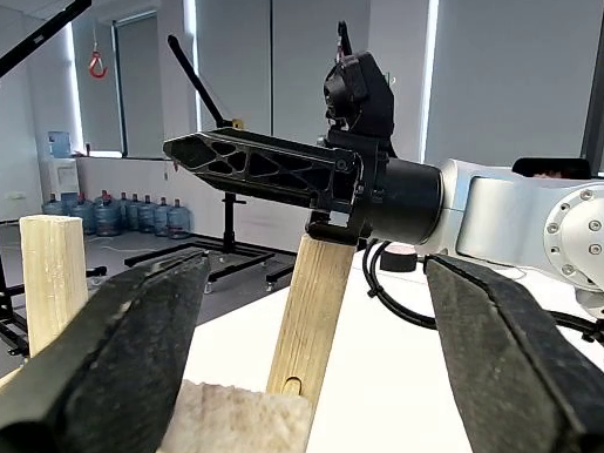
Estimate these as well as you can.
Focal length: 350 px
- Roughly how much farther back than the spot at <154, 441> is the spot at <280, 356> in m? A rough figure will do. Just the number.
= 0.11
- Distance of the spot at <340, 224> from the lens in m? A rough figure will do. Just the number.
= 0.17
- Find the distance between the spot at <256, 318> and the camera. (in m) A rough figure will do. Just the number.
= 0.58
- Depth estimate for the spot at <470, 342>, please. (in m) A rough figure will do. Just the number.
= 0.07
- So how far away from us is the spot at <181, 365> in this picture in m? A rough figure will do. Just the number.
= 0.08
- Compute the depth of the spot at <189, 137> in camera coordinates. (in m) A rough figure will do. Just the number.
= 0.17
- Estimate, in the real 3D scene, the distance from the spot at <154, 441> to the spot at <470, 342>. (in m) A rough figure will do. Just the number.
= 0.07
